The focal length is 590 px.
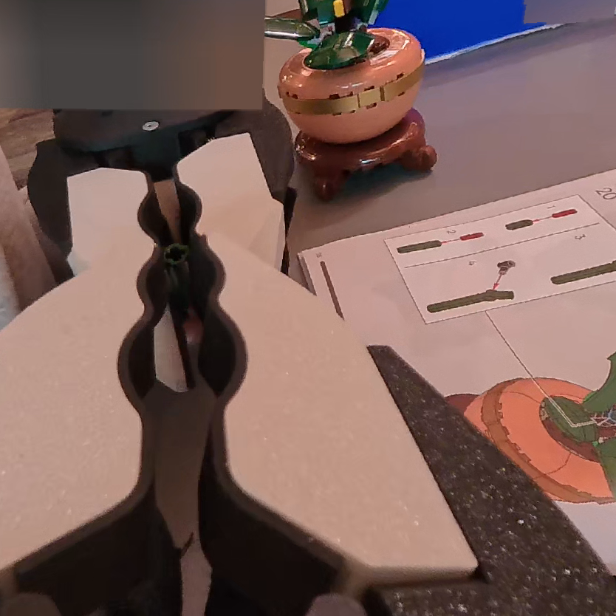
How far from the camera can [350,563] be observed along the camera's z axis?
67 millimetres

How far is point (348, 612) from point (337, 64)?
28.2cm

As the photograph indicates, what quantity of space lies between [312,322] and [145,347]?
0.03m

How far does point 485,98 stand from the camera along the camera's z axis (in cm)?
43.0

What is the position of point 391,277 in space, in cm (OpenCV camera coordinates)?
(3.7, -1.5, 30.4)

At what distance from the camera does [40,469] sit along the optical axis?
2.72 inches

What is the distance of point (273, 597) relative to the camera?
7.3 cm

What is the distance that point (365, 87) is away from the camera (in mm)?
324

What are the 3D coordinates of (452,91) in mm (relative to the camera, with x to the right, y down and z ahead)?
(96, -154, 448)

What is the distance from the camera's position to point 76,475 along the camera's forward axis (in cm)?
6.9

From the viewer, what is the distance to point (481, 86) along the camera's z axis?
1.463ft

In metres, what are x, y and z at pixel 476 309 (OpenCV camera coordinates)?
(0.069, 0.000, 0.280)

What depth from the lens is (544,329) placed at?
0.871 feet

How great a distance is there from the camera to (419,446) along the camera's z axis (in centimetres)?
8.2
